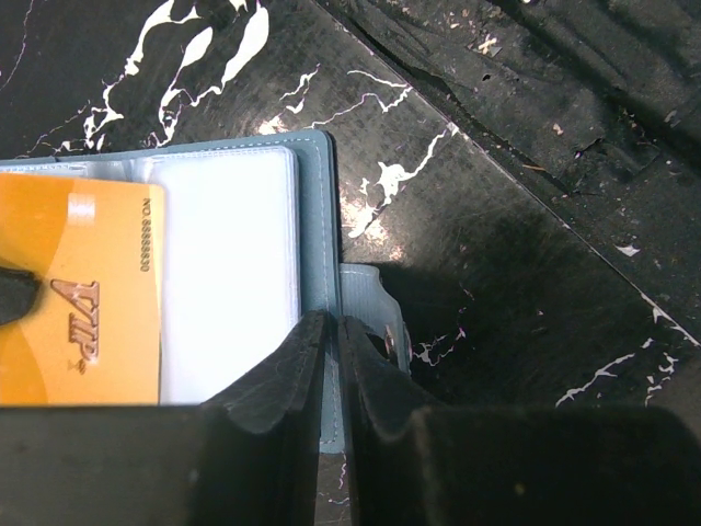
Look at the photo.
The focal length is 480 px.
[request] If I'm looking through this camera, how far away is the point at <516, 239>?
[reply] 0.13 m
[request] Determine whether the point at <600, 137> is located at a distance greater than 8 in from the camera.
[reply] no
